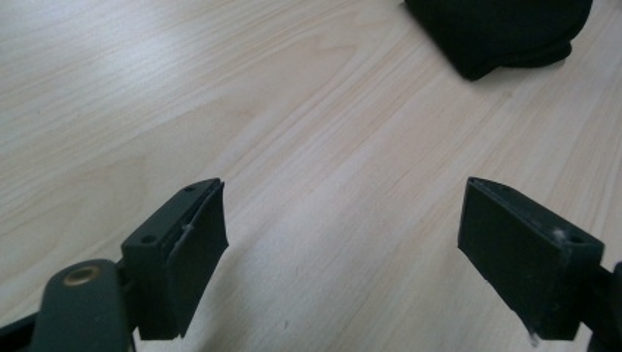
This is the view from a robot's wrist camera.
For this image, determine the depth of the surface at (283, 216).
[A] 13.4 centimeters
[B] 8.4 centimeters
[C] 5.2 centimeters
[A]
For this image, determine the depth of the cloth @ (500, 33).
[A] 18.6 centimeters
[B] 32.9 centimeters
[A]
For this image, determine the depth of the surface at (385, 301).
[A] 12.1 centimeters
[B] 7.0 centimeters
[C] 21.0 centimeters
[A]
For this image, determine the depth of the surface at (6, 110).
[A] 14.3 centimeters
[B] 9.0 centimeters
[A]
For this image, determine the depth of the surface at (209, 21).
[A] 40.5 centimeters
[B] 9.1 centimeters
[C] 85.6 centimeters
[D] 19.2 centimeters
[D]
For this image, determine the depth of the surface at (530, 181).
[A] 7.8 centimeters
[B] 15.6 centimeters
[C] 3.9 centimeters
[B]
